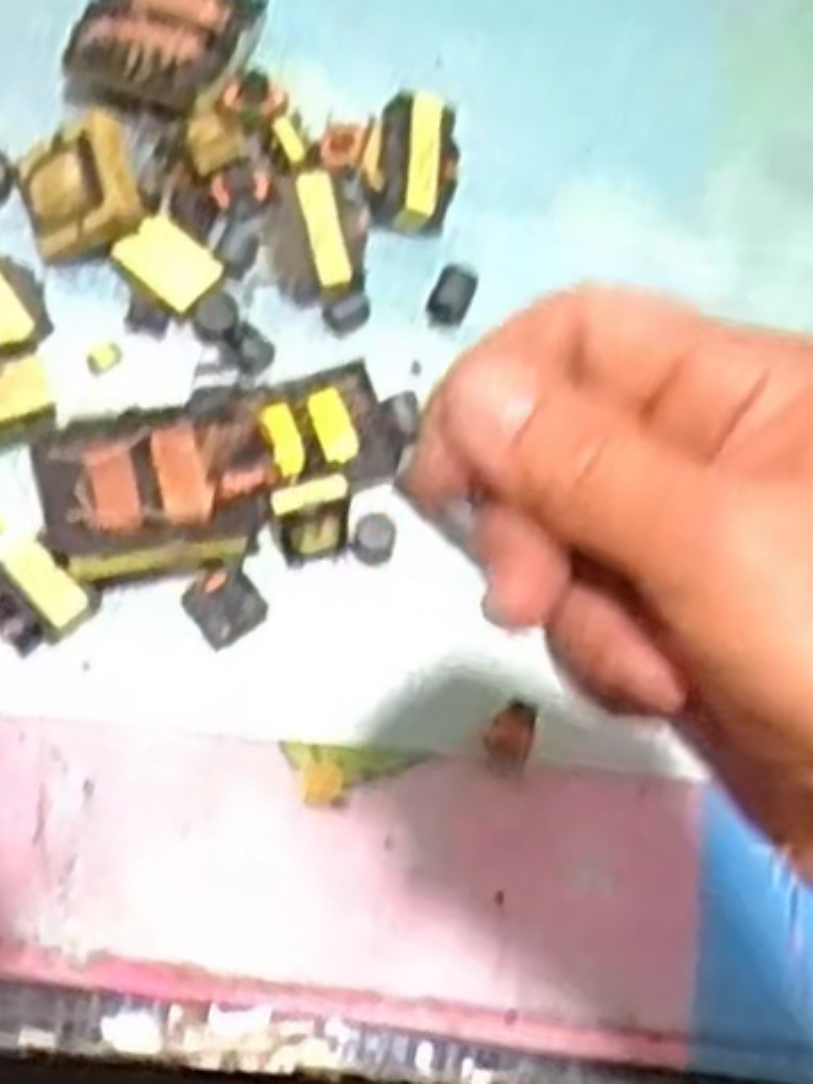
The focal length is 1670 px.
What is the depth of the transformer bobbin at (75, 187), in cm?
51.3
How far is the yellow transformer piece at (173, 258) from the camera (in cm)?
51.9
